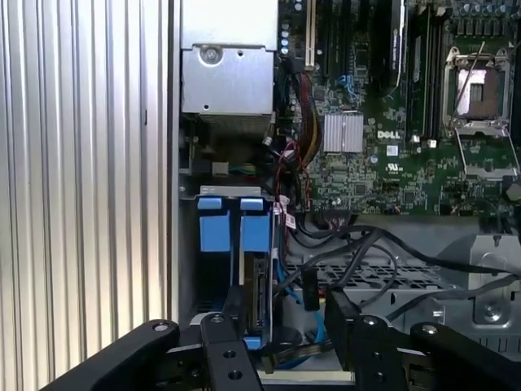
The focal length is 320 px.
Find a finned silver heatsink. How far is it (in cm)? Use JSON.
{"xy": [343, 126], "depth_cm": 36.0}
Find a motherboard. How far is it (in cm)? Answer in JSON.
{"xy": [413, 85], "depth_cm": 35.8}
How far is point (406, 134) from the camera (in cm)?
36.8
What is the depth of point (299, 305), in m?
0.297
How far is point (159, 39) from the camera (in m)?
0.383
